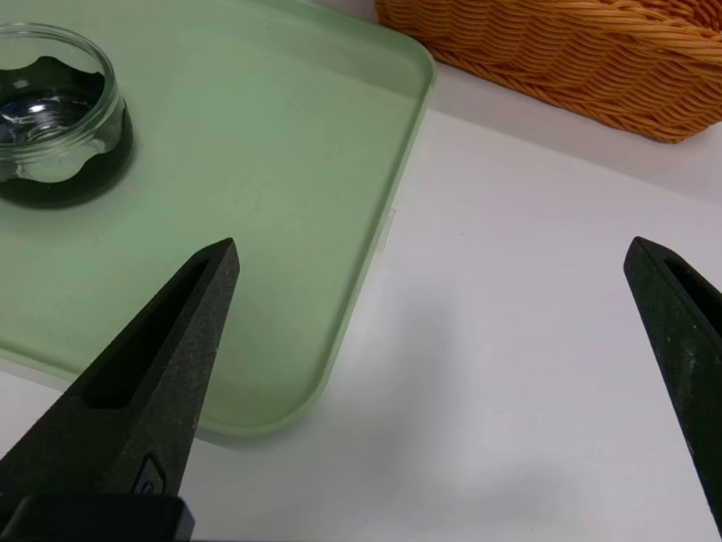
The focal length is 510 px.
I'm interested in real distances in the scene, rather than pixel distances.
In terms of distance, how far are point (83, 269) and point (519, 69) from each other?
27.8 centimetres

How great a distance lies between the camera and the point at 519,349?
0.245 m

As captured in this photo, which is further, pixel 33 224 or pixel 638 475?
pixel 33 224

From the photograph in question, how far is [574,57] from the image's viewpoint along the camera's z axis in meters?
0.293

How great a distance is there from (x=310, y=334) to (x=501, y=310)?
0.097m

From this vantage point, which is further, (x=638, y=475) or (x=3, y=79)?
(x=3, y=79)

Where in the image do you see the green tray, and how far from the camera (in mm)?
(257, 187), 273 mm

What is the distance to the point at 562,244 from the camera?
281 mm

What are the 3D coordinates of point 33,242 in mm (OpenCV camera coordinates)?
(-152, -13, 243)

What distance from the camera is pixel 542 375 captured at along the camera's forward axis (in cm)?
24.0

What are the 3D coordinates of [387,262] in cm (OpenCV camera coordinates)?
(1.4, -0.4, 26.2)

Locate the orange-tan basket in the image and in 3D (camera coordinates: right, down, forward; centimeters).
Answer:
(625,61), at (15.0, -11.8, 27.9)

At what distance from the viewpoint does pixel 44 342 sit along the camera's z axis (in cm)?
22.1

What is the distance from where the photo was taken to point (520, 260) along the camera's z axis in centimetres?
27.2

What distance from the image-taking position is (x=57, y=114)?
0.871 feet

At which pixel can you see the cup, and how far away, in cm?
[18, 109], 25.3 cm

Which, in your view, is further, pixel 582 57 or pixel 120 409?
pixel 582 57

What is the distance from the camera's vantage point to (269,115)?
0.299m

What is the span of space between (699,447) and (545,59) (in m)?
0.280

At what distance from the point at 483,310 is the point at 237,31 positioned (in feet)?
0.776
